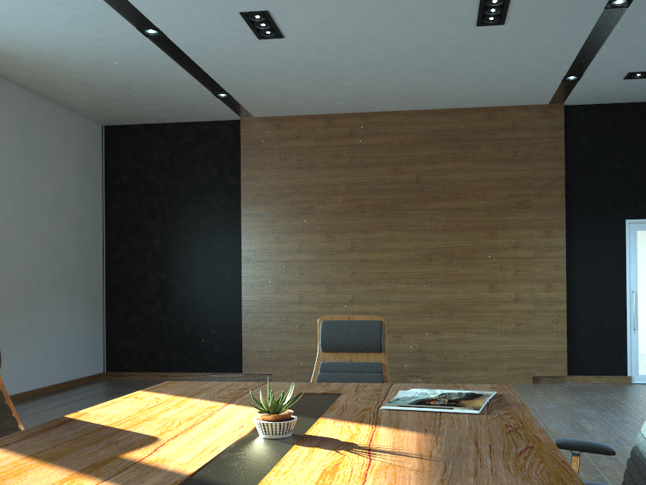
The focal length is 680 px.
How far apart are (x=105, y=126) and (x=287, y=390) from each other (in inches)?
316

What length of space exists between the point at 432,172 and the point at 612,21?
132 inches

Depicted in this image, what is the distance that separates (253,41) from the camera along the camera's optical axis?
6.86m

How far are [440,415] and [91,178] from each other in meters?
8.41

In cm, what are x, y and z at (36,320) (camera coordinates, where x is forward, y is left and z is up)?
(842, 350, -96)

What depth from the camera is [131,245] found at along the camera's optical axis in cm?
1006

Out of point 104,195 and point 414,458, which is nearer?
point 414,458

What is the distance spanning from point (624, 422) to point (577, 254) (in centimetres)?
319

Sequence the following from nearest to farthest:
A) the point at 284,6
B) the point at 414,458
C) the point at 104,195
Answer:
the point at 414,458 → the point at 284,6 → the point at 104,195

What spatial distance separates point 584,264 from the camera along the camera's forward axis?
896 cm

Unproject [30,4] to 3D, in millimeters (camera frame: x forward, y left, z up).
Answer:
(5995, 2474, 2008)

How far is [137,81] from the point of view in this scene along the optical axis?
815 cm

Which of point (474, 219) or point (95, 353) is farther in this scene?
point (95, 353)

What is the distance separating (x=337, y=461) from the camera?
6.10ft

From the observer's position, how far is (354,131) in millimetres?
9516

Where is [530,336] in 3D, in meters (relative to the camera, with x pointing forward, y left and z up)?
(8.92, -2.76, -1.25)

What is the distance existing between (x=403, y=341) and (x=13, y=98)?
567cm

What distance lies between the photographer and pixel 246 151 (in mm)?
9756

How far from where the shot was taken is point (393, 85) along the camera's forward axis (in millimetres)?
8287

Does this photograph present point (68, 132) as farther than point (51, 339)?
Yes

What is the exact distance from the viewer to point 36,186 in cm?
855

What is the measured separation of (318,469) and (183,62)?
21.0 feet

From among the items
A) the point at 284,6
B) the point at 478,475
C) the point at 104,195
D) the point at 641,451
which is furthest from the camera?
the point at 104,195
